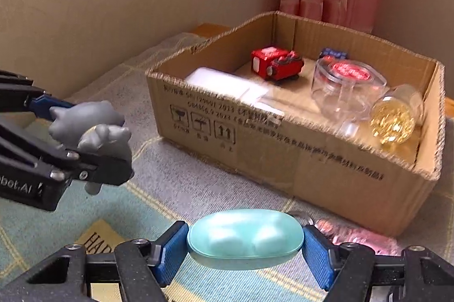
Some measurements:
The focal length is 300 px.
**Would making a life-size cutout of the red toy car as large as the box at 293,153 really is require scaling it down?**
no

**Suppose the robot's fingers can barely span the box at 293,153. Would they span the red toy car?**
yes

